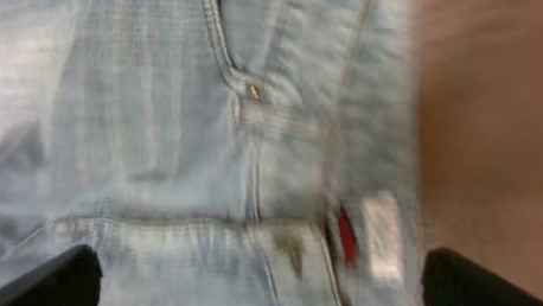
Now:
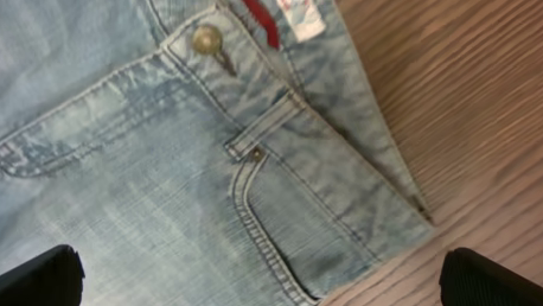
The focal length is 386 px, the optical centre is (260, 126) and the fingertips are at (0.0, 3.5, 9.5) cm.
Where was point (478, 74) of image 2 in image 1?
out of view
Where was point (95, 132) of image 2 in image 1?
[161, 255]
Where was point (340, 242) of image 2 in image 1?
out of view
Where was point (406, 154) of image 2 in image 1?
out of view
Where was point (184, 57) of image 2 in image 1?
[264, 246]
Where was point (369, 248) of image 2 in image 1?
out of view
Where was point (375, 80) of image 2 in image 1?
out of view
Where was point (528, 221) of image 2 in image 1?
out of view
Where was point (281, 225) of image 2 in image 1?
out of view
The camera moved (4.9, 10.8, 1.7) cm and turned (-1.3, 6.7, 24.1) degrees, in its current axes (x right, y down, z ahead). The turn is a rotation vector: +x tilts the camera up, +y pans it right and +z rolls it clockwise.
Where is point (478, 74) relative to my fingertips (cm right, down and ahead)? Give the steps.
Same point in image 1: out of view, so can't triangulate
Estimated depth: about 22.5 cm
Right of the camera = (x - centre x) * depth / focal length = (478 - 260) * 22.5 / 386 = 12.7 cm
Down from the camera = (y - centre y) * depth / focal length = (74 - 126) * 22.5 / 386 = -3.0 cm
From the fingertips = (right, down, depth) - fingertips = (12.7, -3.0, 22.5) - (0.0, 3.5, 9.5) = (12.7, -6.5, 13.0) cm
Would closing now pinch that exact spot? no
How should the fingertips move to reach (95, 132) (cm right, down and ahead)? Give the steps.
Same point in image 1: (161, 255)
Lens distortion: small
With the camera's turn undone = (161, 255) rotated by (1.3, -6.7, -24.1) degrees = (176, 288)
Parallax in y = 288 - 132 = 156 px
Pixels from centre = 288 - 126 = 162 px
Depth = (focal length * move down - pixels from centre * move ahead) / parallax = (386 * 10.8 - 162 * 1.7) / 156 = (4168.8 - 275.4) / 156 = 3893.4 / 156 = 25.0 cm
Right of the camera = (x - centre x) * depth / focal length = (95 - 260) * 25.0 / 386 = -10.7 cm
Down from the camera = (y - centre y) * depth / focal length = (132 - 126) * 25.0 / 386 = 0.4 cm
From the fingertips = (right, down, depth) - fingertips = (-10.7, 0.4, 25.0) - (0.0, 3.5, 9.5) = (-10.7, -3.1, 15.5) cm
Would closing now pinch that exact spot? no
